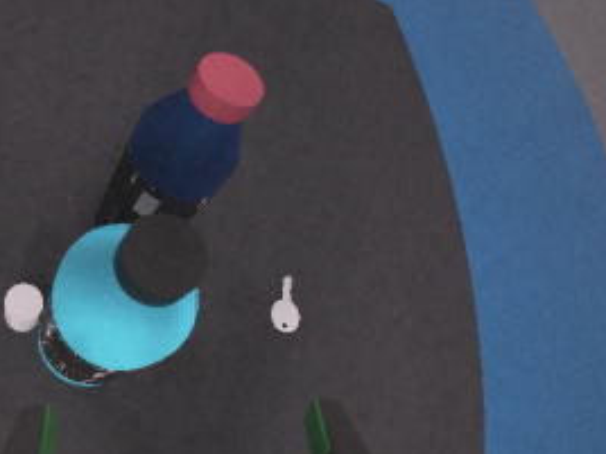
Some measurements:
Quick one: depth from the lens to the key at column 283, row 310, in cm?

In this image, the depth of the key at column 283, row 310 is roughly 35.7 cm.

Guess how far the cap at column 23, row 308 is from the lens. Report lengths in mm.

The cap at column 23, row 308 sits 225 mm from the camera.

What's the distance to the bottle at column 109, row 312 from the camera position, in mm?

In this image, the depth of the bottle at column 109, row 312 is roughly 158 mm.

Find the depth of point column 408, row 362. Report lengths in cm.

Point column 408, row 362 sits 42.1 cm from the camera.

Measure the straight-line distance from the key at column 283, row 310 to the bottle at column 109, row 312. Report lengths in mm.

A straight line from the key at column 283, row 310 to the bottle at column 109, row 312 would be 209 mm long.

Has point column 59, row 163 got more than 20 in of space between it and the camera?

no

